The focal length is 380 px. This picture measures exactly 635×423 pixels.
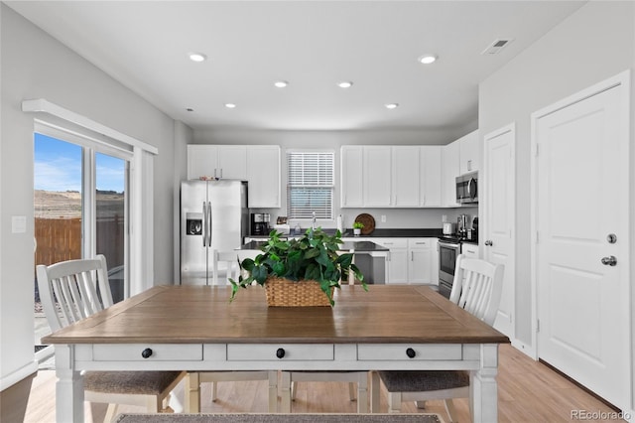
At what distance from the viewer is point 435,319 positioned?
4.82 feet

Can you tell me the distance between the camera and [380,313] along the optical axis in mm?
1555

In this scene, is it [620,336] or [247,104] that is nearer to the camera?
[620,336]

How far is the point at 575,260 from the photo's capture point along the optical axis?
259 centimetres

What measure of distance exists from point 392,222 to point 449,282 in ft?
5.24

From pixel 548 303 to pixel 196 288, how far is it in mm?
2555

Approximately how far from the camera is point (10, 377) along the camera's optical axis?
250cm

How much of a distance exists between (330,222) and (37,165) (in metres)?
4.14

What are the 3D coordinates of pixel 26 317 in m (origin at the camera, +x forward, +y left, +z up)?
(2.70, 2.07, -0.75)

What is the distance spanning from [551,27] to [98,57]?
3691 millimetres

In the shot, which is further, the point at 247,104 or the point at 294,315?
the point at 247,104

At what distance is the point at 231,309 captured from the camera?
162 centimetres

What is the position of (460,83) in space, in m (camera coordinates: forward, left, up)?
(4.07, -1.53, 1.36)

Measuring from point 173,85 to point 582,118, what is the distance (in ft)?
12.2

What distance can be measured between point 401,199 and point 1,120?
4.86 m

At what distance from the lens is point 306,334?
4.18 ft

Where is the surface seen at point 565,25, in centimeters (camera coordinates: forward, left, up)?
(271, -176, 132)

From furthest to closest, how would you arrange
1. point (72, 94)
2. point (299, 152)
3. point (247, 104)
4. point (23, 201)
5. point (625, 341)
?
1. point (299, 152)
2. point (247, 104)
3. point (72, 94)
4. point (23, 201)
5. point (625, 341)

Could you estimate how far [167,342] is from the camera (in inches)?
49.3

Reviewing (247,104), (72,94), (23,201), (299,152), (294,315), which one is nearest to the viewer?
(294,315)

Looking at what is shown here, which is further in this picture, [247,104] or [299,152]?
[299,152]

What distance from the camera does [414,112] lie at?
17.1ft

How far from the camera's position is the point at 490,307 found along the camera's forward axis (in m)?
1.64
